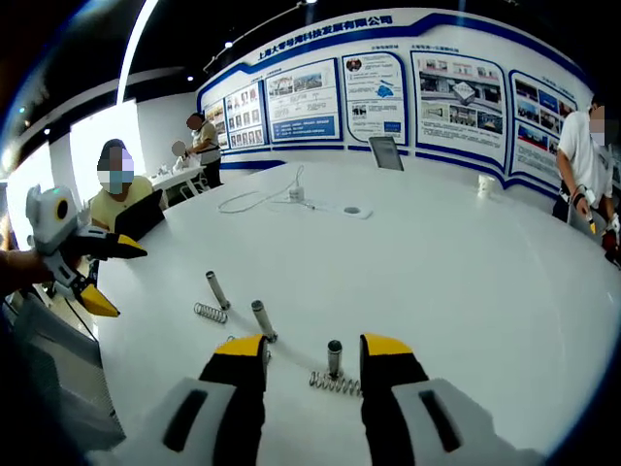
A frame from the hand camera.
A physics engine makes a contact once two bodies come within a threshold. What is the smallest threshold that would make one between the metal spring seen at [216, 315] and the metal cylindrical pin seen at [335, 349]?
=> 0.14 meters.
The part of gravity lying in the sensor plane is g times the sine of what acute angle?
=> 61°.
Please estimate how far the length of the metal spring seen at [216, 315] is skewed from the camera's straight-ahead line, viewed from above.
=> 74°.
